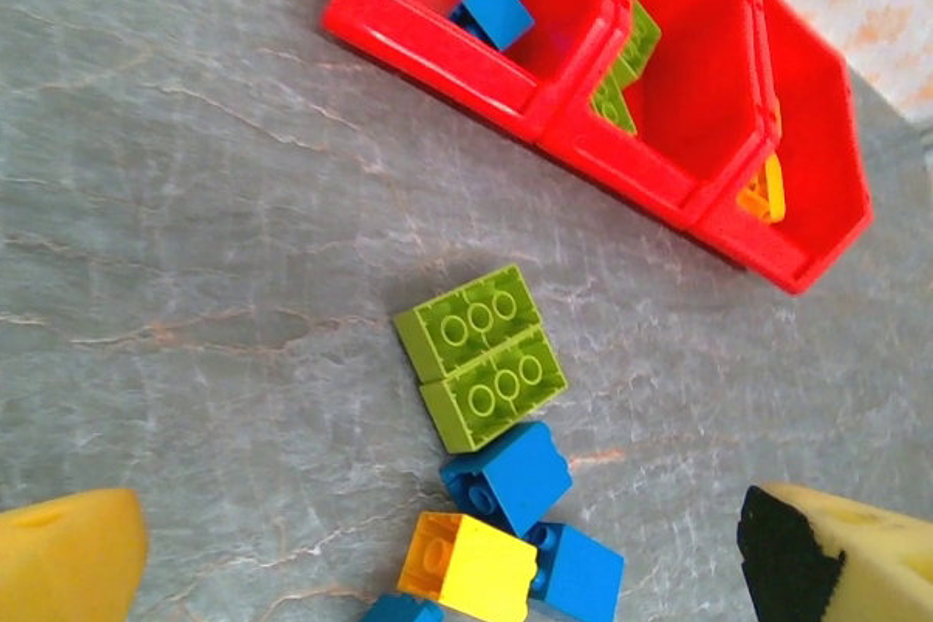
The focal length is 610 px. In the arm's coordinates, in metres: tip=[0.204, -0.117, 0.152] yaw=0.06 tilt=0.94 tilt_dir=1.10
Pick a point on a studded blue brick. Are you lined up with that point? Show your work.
Studded blue brick: at (577, 580)
Spot straight below the gripper: (201, 506)
Gap right in the picture ~ 0.144 m
Gap up in the picture ~ -0.032 m
Picture right, in the arm's axes = (cos(yaw), sin(yaw)) = (cos(0.06), sin(0.06)) = (0.998, 0.060)
Picture up, in the arm's axes = (-sin(yaw), cos(yaw)) = (-0.060, 0.998)
Move = gap right * picture right + gap up * picture up = 0.144 * (0.998, 0.060) + (-0.032) * (-0.060, 0.998) = (0.146, -0.023) m
Target = tip + move = (0.204, -0.117) + (0.146, -0.023) = (0.350, -0.140) m
Length of the move = sqrt(0.146**2 + (-0.023)**2) = 0.148 m
Lined up (within 0.02 m)? 0.148 >= 0.02, so no
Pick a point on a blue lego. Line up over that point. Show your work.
Blue lego: at (508, 483)
Spot straight below the gripper: (201, 506)
Gap right in the picture ~ 0.110 m
Gap up in the picture ~ 0.007 m
Picture right, in the arm's axes = (cos(yaw), sin(yaw)) = (cos(0.06), sin(0.06)) = (0.998, 0.060)
Picture up, in the arm's axes = (-sin(yaw), cos(yaw)) = (-0.060, 0.998)
Move = gap right * picture right + gap up * picture up = 0.110 * (0.998, 0.060) + 0.007 * (-0.060, 0.998) = (0.109, 0.014) m
Target = tip + move = (0.204, -0.117) + (0.109, 0.014) = (0.313, -0.103) m
Length of the move = sqrt(0.109**2 + 0.014**2) = 0.110 m
Lined up before the move (within 0.02 m)? 0.110 >= 0.02, so no
